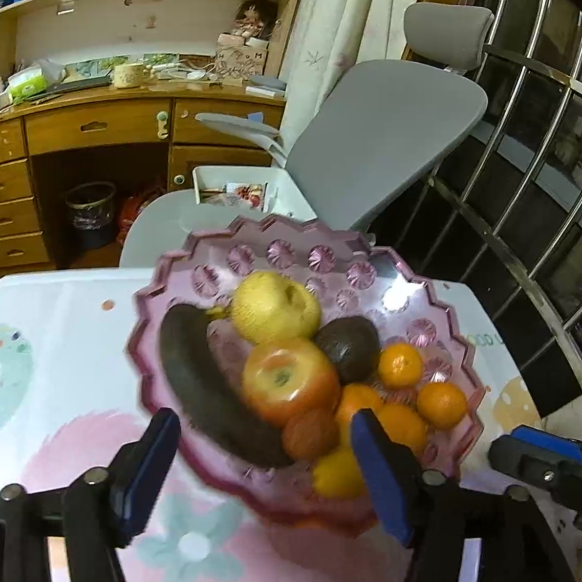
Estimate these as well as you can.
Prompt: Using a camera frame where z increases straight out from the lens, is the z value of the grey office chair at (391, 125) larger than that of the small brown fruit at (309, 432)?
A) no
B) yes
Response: B

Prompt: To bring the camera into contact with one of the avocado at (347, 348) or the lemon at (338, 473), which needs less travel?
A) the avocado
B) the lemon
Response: B

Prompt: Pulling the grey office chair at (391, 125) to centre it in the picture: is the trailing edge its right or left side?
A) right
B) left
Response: A

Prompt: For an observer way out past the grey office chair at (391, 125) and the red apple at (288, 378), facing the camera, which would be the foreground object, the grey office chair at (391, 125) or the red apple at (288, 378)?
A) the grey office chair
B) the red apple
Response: A

